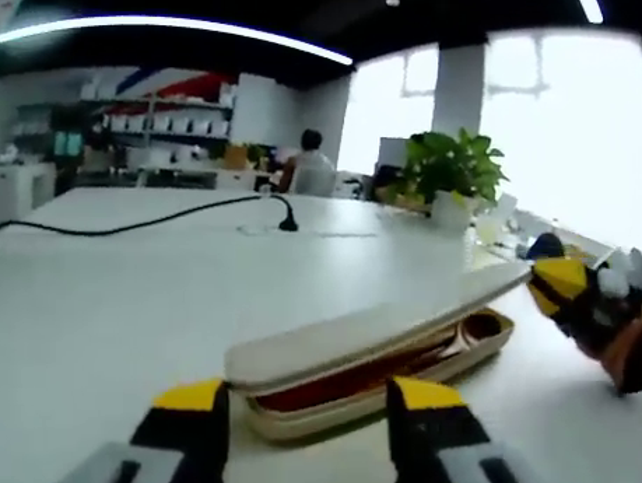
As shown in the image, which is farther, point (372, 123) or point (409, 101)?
point (372, 123)

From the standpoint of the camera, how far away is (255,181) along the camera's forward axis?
292.0cm

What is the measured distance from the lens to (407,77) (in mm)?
3114

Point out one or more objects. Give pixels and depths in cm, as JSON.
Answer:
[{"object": "white table", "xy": [65, 314], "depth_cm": 15.3}]

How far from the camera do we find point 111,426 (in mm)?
89

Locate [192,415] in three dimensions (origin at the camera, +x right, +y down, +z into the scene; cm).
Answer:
(-4.0, 5.5, 7.4)

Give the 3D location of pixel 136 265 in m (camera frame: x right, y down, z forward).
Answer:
(-0.197, 0.024, 0.268)

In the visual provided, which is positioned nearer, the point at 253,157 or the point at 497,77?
the point at 497,77

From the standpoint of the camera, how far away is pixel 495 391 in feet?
0.527

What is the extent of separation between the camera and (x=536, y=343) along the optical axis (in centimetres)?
23.2

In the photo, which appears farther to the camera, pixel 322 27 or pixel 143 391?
pixel 322 27

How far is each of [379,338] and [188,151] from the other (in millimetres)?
3040

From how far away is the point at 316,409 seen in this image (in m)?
0.116

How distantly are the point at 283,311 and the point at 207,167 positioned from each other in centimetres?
275.5

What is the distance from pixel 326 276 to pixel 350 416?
0.707 ft

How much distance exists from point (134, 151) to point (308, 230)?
157.90 inches

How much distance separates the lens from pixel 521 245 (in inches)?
27.39

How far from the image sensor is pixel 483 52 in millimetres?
2130
